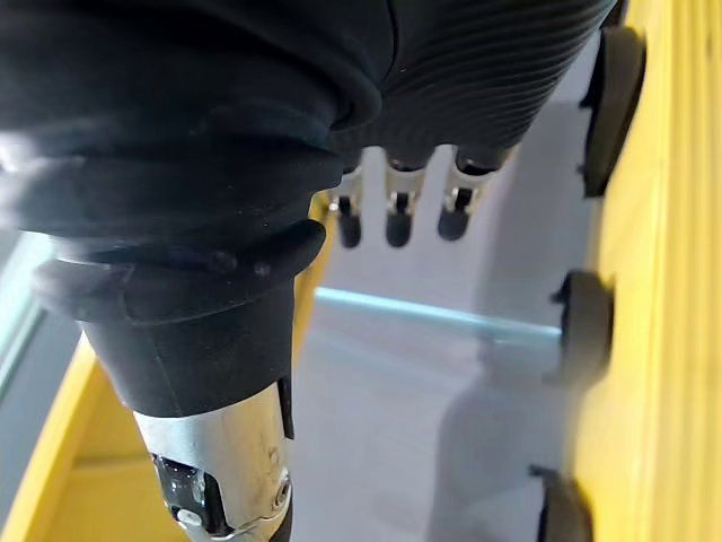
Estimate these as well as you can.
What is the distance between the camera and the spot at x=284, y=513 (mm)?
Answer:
From the viewpoint of this photo, the spot at x=284, y=513 is 98 mm away.
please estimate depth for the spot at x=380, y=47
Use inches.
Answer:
The z-distance from the camera to the spot at x=380, y=47 is 2.6 in.
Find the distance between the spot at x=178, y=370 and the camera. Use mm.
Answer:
In this image, the depth of the spot at x=178, y=370 is roughly 67 mm.
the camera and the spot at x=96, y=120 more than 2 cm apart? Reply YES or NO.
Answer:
YES
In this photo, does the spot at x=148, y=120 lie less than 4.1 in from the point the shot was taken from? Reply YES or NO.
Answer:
YES
